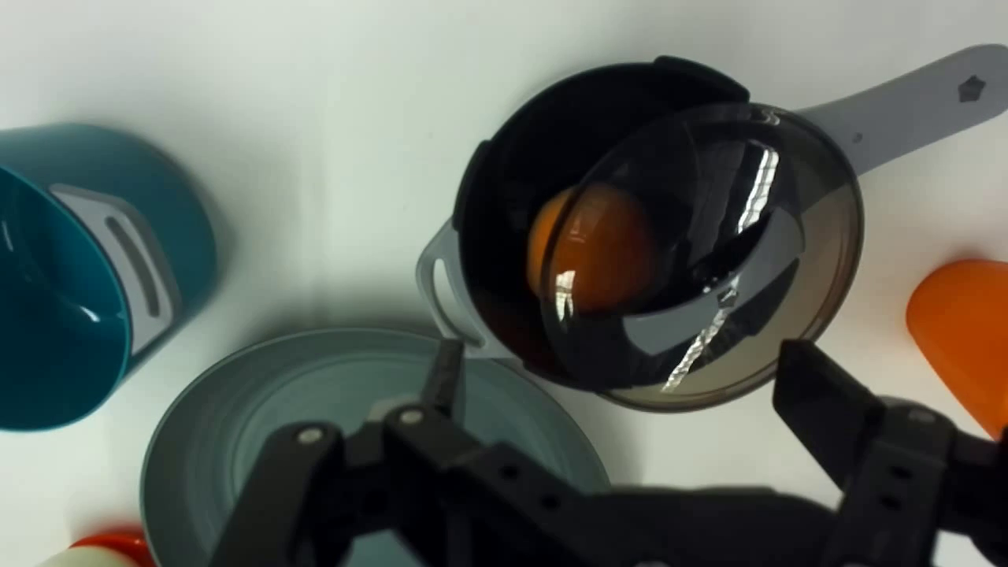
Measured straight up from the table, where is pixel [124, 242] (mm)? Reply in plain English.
It's 72 mm up.
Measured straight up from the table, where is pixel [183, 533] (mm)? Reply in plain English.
Its height is 23 mm.
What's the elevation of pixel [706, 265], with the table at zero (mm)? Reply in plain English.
Its height is 85 mm.
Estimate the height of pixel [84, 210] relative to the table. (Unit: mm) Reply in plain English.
It's 75 mm up.
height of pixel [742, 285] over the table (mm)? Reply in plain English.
It's 86 mm up.
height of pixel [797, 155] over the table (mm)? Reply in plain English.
It's 88 mm up.
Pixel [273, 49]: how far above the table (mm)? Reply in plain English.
Its height is 0 mm.
